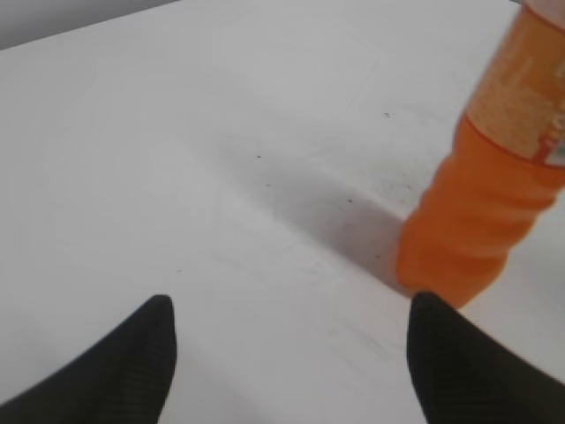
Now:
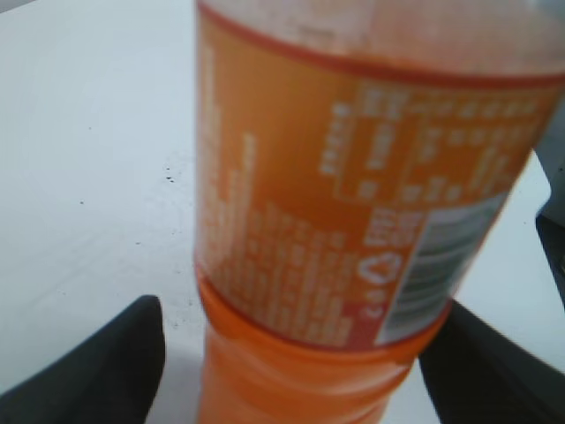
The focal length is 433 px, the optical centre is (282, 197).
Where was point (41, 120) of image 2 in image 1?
[282, 49]
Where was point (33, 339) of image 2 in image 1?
[278, 169]
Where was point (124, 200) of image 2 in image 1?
[332, 110]
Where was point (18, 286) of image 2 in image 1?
[269, 141]
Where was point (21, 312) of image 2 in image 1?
[271, 154]
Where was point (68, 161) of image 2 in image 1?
[298, 78]
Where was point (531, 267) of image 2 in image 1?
out of view
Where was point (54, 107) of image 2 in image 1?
[290, 41]
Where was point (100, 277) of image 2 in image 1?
[314, 149]
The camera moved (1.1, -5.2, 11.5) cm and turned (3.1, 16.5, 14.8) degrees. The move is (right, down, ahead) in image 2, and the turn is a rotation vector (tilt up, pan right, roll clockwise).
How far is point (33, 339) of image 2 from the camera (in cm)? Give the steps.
Match in image 1: (278, 169)
Lens distortion: small
Without the rotation = (278, 169) rotated by (-3.1, -16.5, -14.8) degrees = (147, 210)
Shift in y = 210 − 339 = -129 px
Pixels from centre = 210 − 197 = 13 px
Depth = (focal length × move down − pixels from centre × move ahead) / shift = (433 × (-5.2) − 13 × 11.5) / (-129) = (-2251.6 − 149.5) / (-129) = -2401.1 / (-129) = 18.6 cm
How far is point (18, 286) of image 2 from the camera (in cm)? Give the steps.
Match in image 1: (269, 141)
Lens distortion: small
Without the rotation = (269, 141) rotated by (-3.1, -16.5, -14.8) degrees = (129, 184)
Shift in x = 129 − 18 = 111 px
Pixels from centre = 129 − 282 = -153 px
Depth = (focal length × move right − pixels from centre × move ahead) / shift = (433 × 1.1 − (-153) × 11.5) / 111 = (476.3 − (-1759.5)) / 111 = 2235.8 / 111 = 20.1 cm
